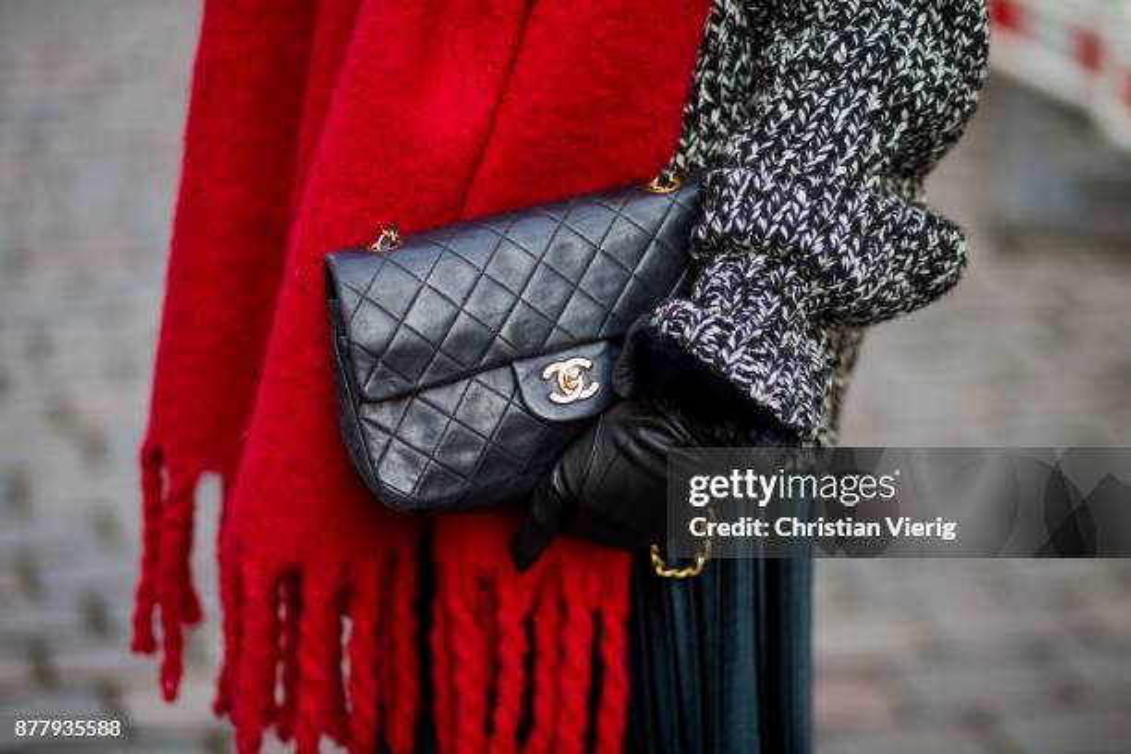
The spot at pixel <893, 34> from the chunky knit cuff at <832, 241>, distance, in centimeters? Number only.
12.9
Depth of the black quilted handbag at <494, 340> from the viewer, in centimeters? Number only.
127.1
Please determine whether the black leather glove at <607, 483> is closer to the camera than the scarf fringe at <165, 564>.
yes
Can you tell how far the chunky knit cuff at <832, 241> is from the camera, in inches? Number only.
49.4
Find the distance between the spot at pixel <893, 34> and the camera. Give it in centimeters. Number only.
127.7
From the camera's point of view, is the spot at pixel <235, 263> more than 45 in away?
yes
